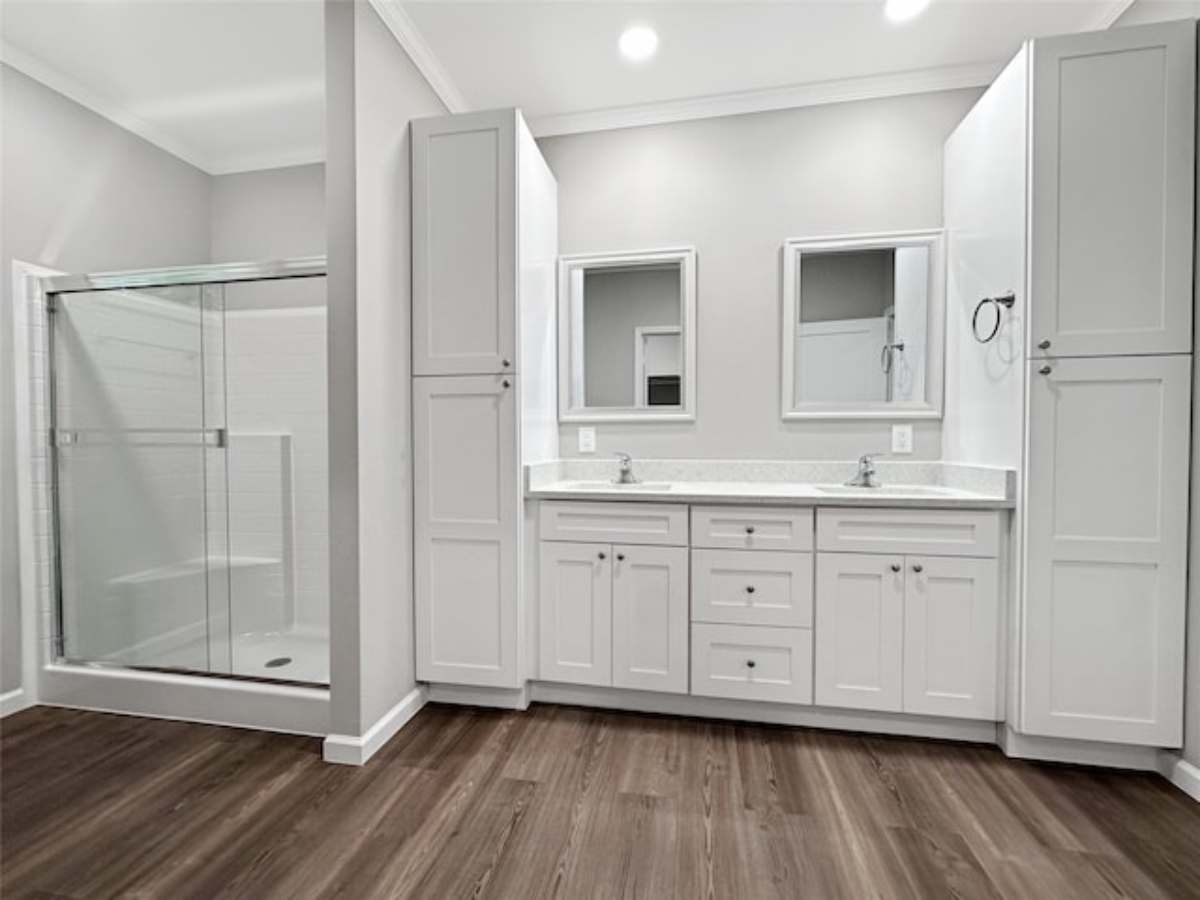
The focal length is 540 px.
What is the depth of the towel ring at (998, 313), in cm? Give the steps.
Opposite edges: (1009, 291), (979, 343)
Real size ≈ 21.6 cm
Apparent size = √((1009 - 979)² + (343 - 291)²) = 60 px
Distance = focal length × real size / apparent size = 540 × 21.6 / 60 = 194.4 cm
